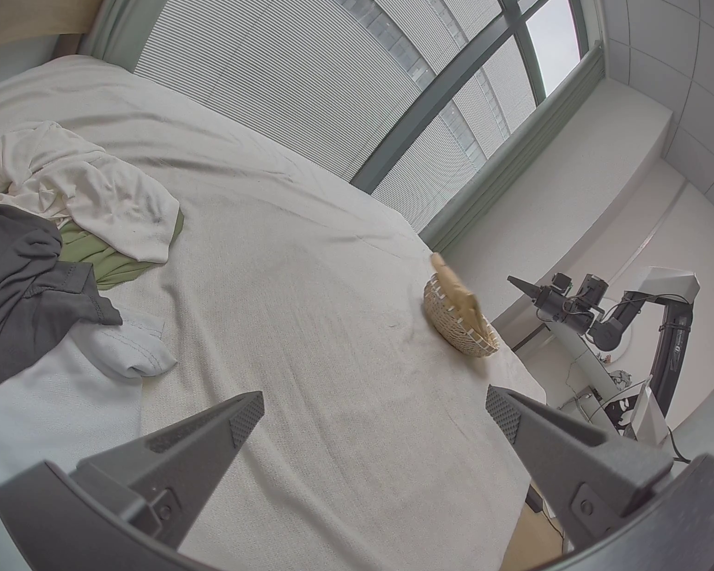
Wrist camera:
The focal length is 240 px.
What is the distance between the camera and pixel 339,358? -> 32.7 centimetres.
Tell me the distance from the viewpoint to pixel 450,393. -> 42.7 centimetres.
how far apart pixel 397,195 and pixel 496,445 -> 152.3 centimetres.
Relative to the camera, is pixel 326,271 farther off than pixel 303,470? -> Yes.
